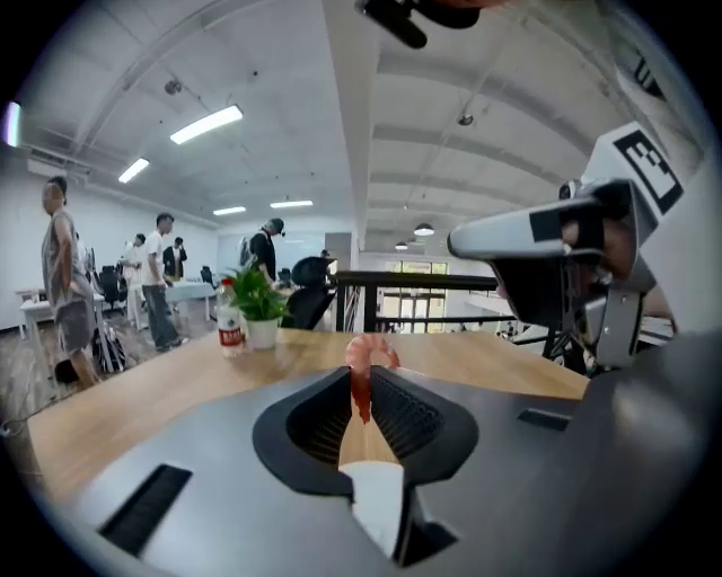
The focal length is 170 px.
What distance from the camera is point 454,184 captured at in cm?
394.5

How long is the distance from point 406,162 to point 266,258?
11.828 ft

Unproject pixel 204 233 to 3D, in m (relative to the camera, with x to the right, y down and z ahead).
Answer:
(-4.979, -1.709, 4.191)

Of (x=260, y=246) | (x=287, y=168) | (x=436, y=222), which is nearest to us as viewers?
(x=260, y=246)

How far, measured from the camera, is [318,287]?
85.5cm

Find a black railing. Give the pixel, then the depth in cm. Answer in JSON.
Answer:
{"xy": [428, 281], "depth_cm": 80.4}

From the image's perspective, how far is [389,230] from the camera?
724.9 cm

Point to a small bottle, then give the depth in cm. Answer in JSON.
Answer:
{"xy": [229, 327], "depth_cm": 38.7}

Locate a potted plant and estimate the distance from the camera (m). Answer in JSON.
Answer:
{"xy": [258, 301], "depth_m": 0.448}

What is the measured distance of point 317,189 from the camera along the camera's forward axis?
4.63m

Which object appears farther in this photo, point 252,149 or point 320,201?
point 320,201

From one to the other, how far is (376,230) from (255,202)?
489.4cm

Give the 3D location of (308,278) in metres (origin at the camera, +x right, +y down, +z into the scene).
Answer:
(-0.260, -0.041, 0.833)

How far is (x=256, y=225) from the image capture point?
5.06 meters

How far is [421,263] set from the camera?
738.8 cm

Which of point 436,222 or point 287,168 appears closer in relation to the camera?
point 287,168

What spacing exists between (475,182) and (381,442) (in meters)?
5.50

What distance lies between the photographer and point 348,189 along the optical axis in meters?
4.71

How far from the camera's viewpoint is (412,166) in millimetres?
3412

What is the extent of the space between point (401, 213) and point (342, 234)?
2371 millimetres

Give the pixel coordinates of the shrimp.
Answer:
(364,363)
